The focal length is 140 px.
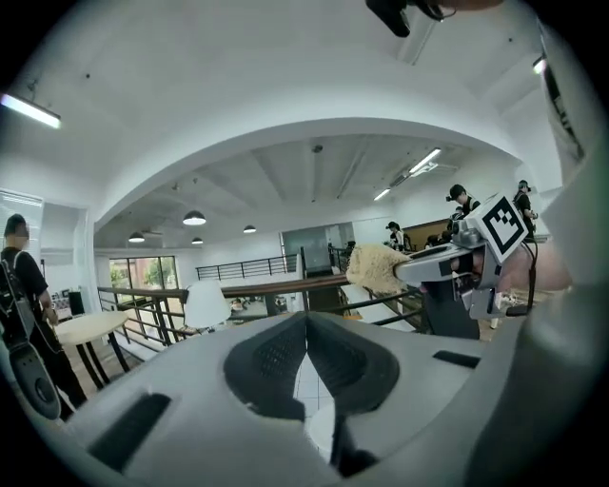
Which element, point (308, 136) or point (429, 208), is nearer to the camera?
point (308, 136)

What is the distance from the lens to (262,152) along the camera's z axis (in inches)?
118.49

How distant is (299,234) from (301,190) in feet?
6.53

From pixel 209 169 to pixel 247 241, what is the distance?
375.2cm

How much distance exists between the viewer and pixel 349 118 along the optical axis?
2.993 feet

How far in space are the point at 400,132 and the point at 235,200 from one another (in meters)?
5.17

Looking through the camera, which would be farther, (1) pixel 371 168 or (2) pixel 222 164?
(1) pixel 371 168

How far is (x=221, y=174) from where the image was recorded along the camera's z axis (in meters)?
3.41

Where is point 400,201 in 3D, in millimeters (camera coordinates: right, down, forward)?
(4597, -1961, 6004)

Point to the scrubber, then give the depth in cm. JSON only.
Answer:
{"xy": [375, 269], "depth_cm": 18.8}

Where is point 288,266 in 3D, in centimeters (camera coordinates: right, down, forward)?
(-68.0, 110.8, 631.8)

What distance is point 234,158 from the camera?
116.49 inches

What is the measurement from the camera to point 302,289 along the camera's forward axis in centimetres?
91.4

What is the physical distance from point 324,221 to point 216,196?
4.38 meters

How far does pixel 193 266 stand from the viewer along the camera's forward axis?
5.96 meters

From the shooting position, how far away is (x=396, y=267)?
17.4cm

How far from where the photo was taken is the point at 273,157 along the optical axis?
3.24m
